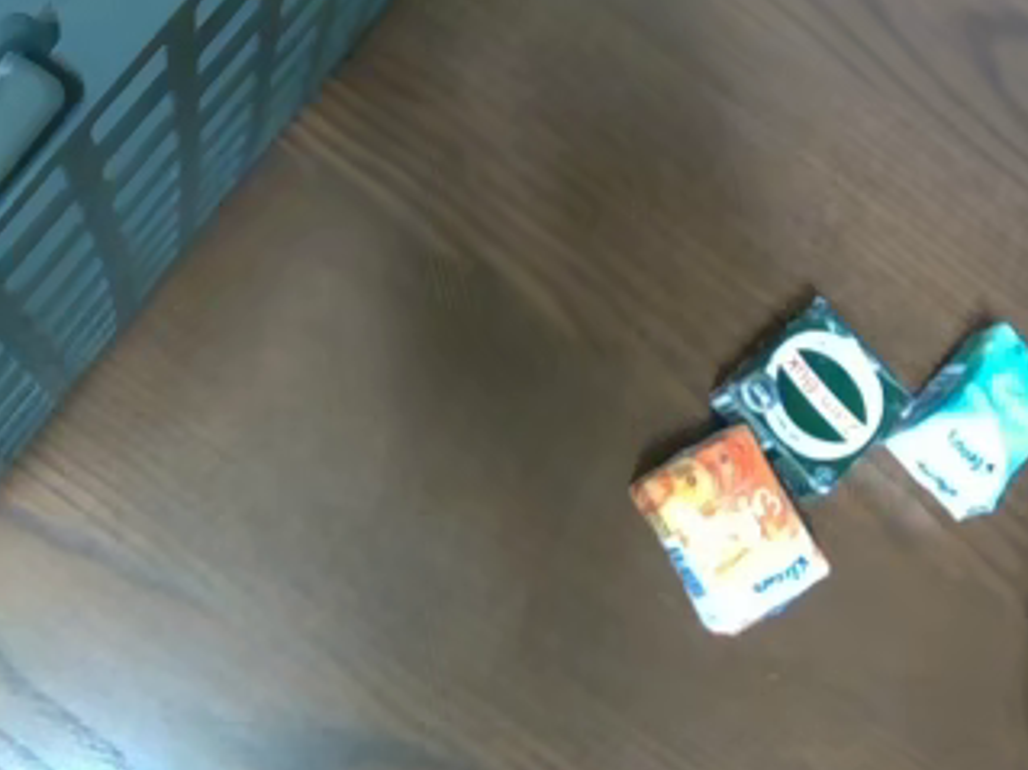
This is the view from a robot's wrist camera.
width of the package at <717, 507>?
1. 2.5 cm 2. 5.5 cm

2

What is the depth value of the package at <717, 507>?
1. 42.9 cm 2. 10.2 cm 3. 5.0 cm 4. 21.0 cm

1

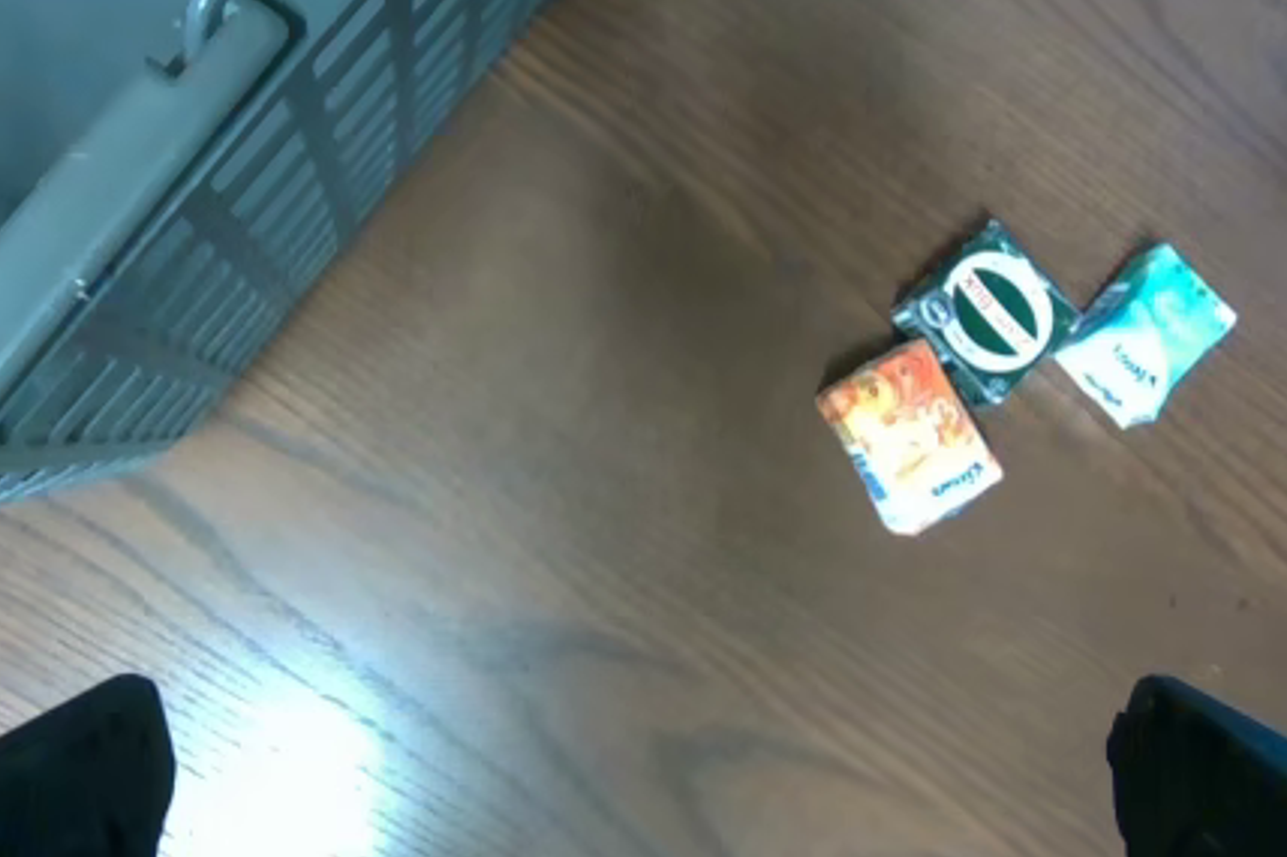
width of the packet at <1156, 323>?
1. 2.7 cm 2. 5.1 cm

2

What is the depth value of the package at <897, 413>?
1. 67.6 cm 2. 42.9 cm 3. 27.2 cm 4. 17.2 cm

2

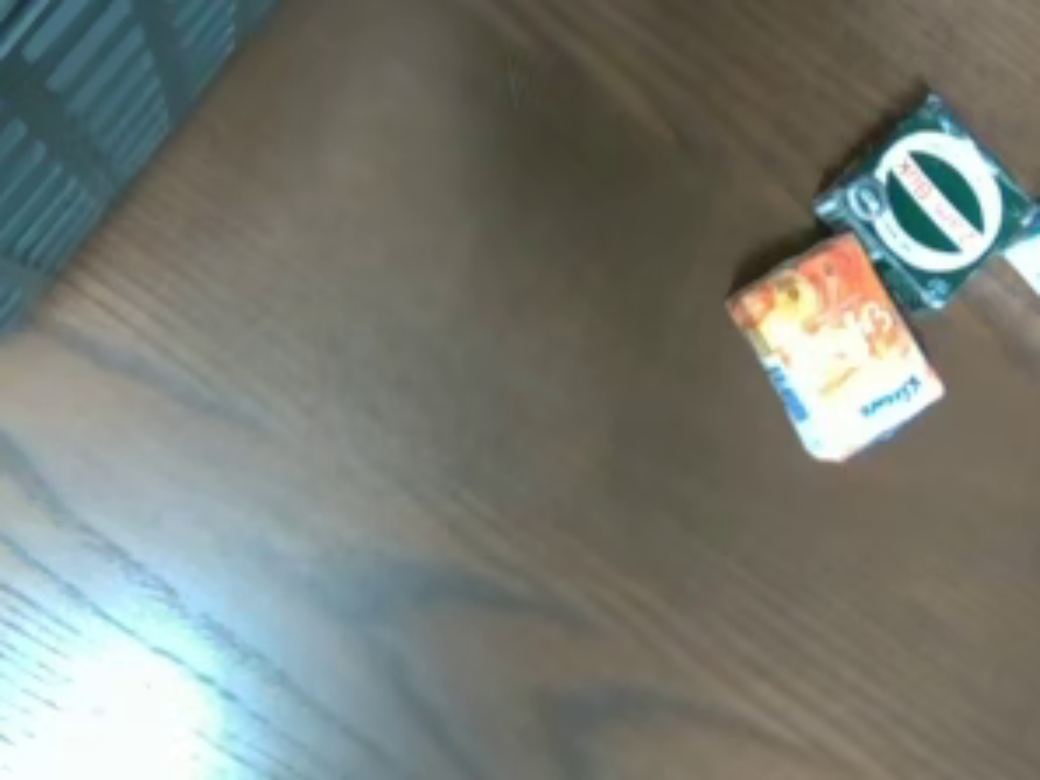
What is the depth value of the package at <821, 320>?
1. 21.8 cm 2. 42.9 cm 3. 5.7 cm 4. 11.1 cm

2

